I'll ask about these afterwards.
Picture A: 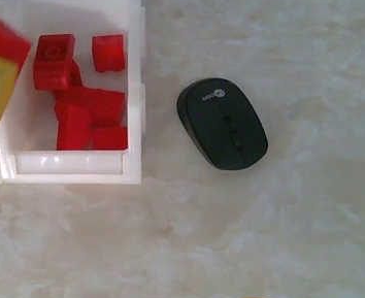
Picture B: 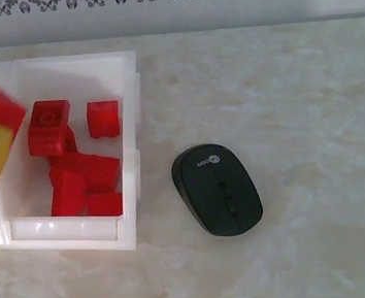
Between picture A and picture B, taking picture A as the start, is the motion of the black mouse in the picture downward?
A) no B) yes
B
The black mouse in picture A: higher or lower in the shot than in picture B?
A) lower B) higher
B
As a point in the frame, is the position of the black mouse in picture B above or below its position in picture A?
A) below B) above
A
